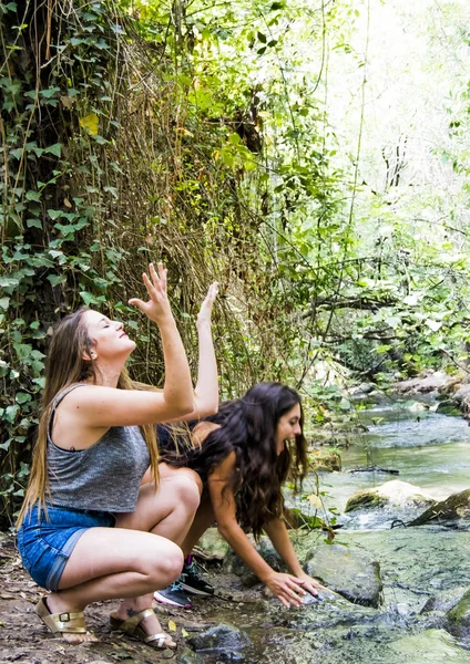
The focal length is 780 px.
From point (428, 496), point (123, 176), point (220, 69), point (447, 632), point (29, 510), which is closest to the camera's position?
point (29, 510)

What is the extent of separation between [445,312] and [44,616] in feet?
13.3

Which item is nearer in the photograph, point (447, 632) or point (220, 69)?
point (447, 632)

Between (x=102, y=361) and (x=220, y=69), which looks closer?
(x=102, y=361)

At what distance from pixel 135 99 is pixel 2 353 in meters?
1.29

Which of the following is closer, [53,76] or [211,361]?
[211,361]

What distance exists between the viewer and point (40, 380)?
317cm

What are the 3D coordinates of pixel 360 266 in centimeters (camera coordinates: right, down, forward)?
(95, -50, 595)

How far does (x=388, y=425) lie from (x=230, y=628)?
28.7 ft

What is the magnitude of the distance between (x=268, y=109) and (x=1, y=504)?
123 inches

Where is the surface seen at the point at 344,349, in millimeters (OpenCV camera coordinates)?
(804, 127, 5777)

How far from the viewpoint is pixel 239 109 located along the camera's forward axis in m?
5.26

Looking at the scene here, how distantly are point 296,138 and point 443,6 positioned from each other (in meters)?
7.35

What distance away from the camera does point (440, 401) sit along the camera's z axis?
14.1 m

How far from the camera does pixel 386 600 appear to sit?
348 cm

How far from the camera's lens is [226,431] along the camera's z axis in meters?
3.04

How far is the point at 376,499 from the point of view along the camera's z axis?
19.8ft

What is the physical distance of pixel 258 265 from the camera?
4.39 meters

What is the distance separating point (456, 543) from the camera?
469cm

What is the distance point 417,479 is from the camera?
7266 millimetres

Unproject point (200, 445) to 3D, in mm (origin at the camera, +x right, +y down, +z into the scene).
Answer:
(-134, 435, 3004)

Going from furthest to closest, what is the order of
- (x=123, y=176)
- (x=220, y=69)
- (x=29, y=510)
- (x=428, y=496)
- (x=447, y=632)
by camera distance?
(x=428, y=496)
(x=220, y=69)
(x=123, y=176)
(x=447, y=632)
(x=29, y=510)

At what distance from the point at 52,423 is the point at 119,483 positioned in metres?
0.28
